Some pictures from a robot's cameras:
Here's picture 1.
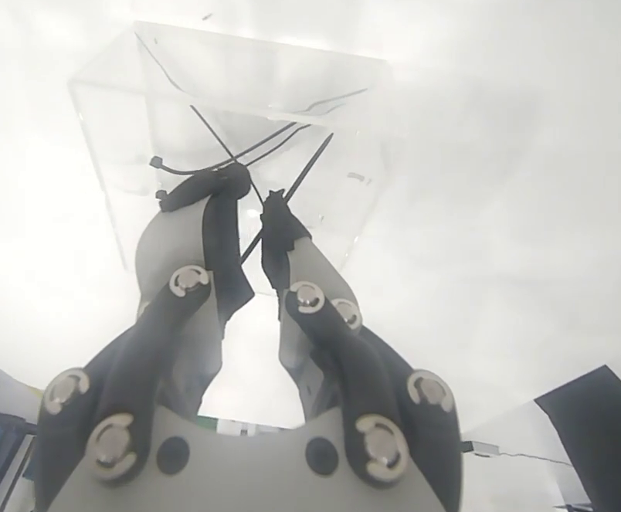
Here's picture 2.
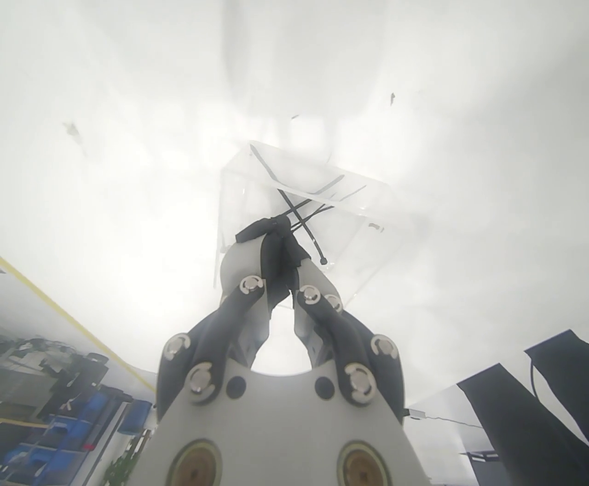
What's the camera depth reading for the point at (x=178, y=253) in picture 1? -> 96 mm.
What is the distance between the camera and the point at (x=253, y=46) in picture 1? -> 111 mm.
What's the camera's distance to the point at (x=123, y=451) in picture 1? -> 60 mm.
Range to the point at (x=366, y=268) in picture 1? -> 216 mm.
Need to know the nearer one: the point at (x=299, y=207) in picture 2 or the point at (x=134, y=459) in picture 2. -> The point at (x=299, y=207) in picture 2.
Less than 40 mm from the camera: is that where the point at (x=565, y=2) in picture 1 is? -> Nope.
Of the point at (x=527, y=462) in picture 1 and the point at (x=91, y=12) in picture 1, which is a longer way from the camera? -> The point at (x=527, y=462) in picture 1.
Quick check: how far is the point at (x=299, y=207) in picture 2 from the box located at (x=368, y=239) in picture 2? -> 59 mm.
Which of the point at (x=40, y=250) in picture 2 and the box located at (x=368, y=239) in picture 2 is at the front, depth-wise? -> The box located at (x=368, y=239) in picture 2.
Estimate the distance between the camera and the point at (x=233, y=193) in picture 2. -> 146 mm.
